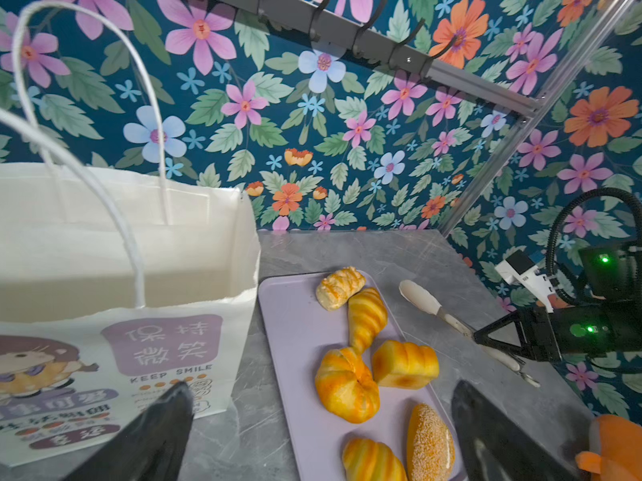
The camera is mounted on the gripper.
Prompt: which object is farther from the fingertips, the white paper bag at 65,361 or the lilac tray at 306,331? just the name please.
Response: lilac tray

Prompt: To reach the crumbed roll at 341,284, does the white paper bag at 65,361 need to go left or right, judging by the image?
Response: right

Prompt: If the gripper travels 9.7 inches the way it's pointing, do its fingertips stop short of the point level with the crumbed roll?
Response: yes

